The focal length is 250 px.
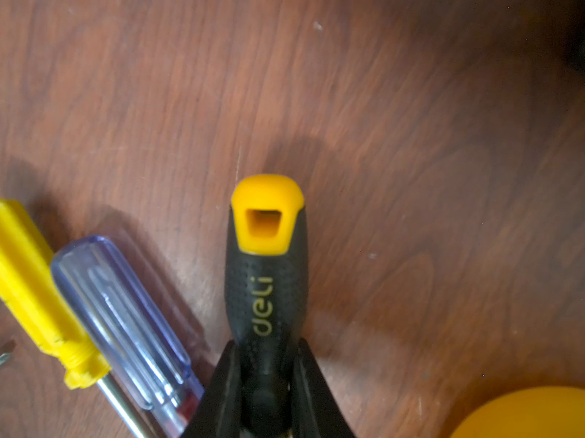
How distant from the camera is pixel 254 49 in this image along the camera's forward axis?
0.244 feet

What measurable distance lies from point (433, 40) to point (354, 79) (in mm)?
25

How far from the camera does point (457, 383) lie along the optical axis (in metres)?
0.103

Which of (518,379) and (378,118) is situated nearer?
(378,118)

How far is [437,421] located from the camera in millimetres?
106

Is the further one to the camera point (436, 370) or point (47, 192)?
point (436, 370)

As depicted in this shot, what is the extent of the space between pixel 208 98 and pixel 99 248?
0.061 m

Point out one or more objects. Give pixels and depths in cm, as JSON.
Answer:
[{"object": "black screwdriver", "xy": [267, 298], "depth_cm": 7.1}]

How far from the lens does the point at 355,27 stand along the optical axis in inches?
2.98

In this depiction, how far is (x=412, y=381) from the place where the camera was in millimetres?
102

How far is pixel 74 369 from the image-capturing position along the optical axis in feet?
0.265

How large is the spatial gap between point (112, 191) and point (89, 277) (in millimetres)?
28

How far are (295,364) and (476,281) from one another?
70mm

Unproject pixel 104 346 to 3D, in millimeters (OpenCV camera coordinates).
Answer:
(-66, 41, 80)

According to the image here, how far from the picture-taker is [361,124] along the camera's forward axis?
0.081 meters

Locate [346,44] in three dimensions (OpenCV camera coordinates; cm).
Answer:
(1.6, -5.0, 7.6)

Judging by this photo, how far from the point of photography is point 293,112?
79mm
